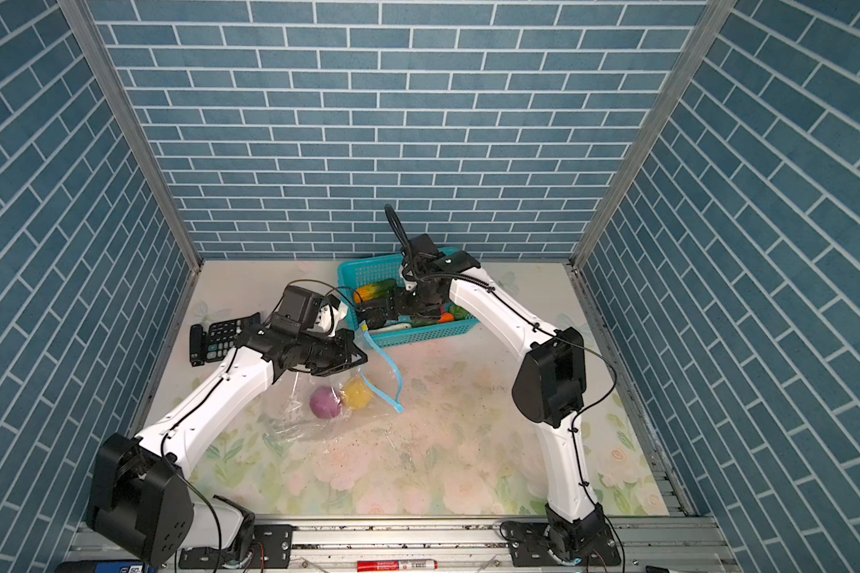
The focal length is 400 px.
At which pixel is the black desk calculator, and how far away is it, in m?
(219, 332), 1.048 m
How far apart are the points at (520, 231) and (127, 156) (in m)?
1.052
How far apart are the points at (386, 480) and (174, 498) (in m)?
0.511
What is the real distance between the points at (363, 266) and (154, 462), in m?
0.749
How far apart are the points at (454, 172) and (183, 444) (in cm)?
87.2
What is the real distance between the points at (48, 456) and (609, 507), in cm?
105.2
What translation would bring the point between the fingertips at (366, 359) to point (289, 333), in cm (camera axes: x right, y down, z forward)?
-12.0, -6.6, -16.1
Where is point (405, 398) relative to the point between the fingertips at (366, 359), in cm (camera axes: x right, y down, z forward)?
8.9, 11.9, 15.9
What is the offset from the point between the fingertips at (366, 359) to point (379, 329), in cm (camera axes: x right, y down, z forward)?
2.9, -4.0, 22.3
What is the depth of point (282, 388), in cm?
95.0
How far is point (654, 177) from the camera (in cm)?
95.3
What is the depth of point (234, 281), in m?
1.195
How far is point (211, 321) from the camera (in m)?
1.082
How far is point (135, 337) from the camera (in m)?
0.958
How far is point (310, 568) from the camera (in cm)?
73.5
